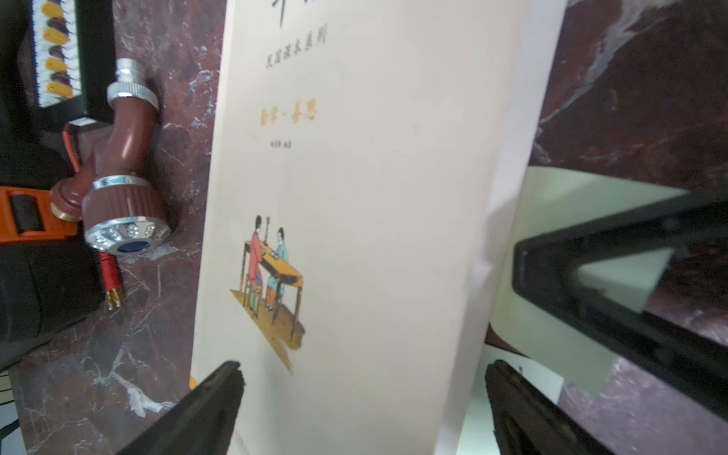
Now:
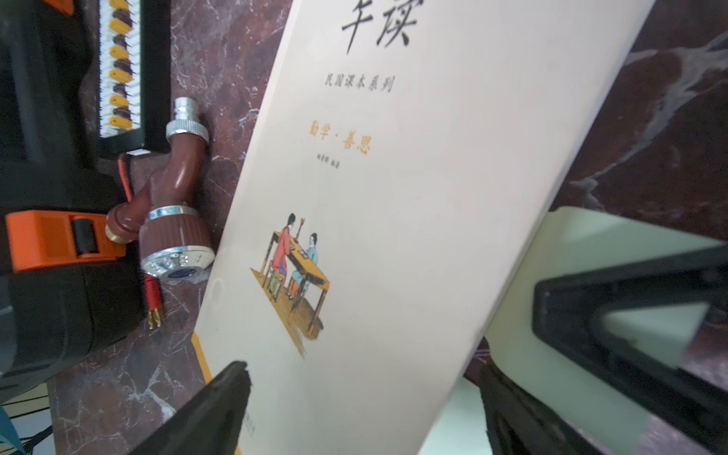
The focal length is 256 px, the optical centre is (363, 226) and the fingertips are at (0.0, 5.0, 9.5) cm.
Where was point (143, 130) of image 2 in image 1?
[85, 97]
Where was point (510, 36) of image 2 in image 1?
out of view
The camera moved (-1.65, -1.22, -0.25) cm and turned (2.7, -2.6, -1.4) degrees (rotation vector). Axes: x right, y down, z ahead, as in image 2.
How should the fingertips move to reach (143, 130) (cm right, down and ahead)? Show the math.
In image 1: (85, 97)
Lens distortion: small
With the camera's turn undone = (85, 97) rotated by (-2.7, 2.6, 1.4) degrees = (118, 111)
Shift in x = 118 − 143 = -25 px
Pixels from centre = 118 − 363 = -245 px
Depth = (focal length × move right − pixels from centre × move ahead) / shift = (256 × (-1.65) − (-245) × (-0.25)) / (-25) = (-422.4 − 61.25) / (-25) = -483.65 / (-25) = 19.3 cm
Right of the camera ≈ -16.7 cm
Down from the camera ≈ -6.8 cm
Offset = (right, down, depth) − fingertips = (-16.7, -6.8, 19.3) − (0.0, 5.0, 9.5) = (-16.7, -11.8, 9.8) cm
Would closing now pinch that exact spot? no
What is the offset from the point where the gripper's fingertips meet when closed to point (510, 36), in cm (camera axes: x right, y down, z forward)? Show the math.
In image 1: out of view, so can't triangulate
Estimated depth ≈ 8.3 cm
Right of the camera ≈ 4.8 cm
Down from the camera ≈ -5.8 cm
Offset = (right, down, depth) − fingertips = (4.8, -5.8, 8.3) − (0.0, 5.0, 9.5) = (4.8, -10.8, -1.2) cm
Would closing now pinch that exact spot? no
